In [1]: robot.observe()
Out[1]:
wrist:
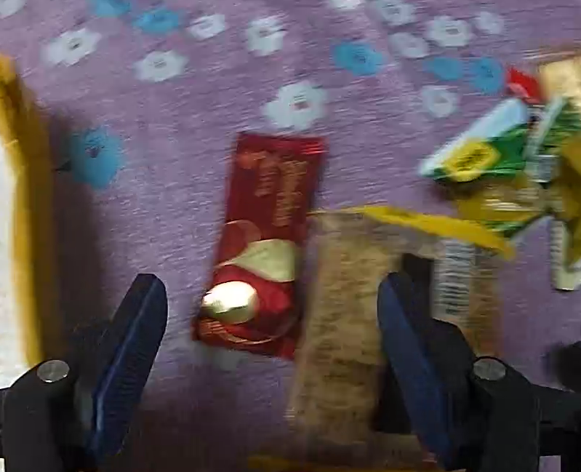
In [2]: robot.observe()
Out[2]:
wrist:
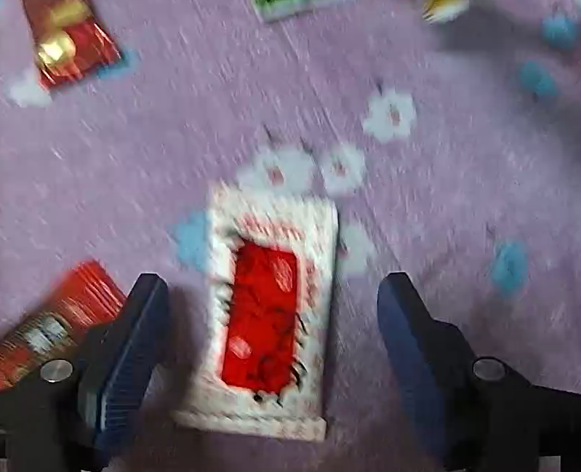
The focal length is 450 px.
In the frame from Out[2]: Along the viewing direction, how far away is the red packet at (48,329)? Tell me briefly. The camera is 11.6 centimeters from the red packet at (48,329).
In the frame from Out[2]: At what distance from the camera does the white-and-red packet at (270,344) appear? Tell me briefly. Looks like 12.7 centimeters.
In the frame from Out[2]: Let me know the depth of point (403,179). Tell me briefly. 15.2 centimeters.
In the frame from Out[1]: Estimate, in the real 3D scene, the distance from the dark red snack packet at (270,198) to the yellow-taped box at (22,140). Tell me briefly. Around 8.8 centimeters, point to point.
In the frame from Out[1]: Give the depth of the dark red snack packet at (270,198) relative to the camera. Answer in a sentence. The dark red snack packet at (270,198) sits about 16.3 centimeters away.
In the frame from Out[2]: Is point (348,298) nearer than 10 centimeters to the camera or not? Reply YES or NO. NO
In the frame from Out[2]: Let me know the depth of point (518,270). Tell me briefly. Point (518,270) sits about 14.2 centimeters away.
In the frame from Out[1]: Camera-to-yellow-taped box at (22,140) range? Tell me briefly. The yellow-taped box at (22,140) sits about 11.9 centimeters away.
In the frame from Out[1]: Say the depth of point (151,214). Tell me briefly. Close to 15.9 centimeters.
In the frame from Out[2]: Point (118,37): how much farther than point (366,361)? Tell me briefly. About 4.0 centimeters.
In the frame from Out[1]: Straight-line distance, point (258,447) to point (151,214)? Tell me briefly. Straight line: 9.1 centimeters.
